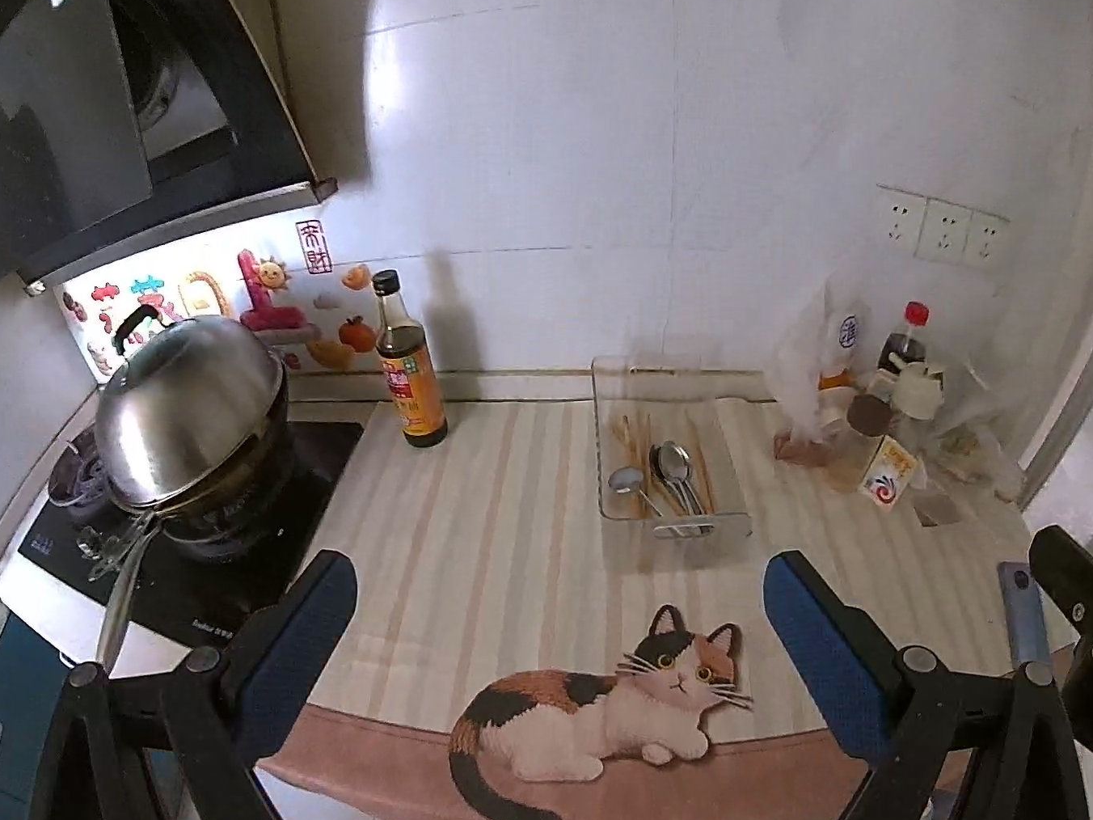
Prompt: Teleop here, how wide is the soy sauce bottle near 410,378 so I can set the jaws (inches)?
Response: 2.4

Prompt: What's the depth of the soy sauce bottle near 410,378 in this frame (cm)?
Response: 60.7

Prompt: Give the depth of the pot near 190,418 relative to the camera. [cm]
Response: 43.8

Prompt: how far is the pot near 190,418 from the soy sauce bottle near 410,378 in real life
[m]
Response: 0.280

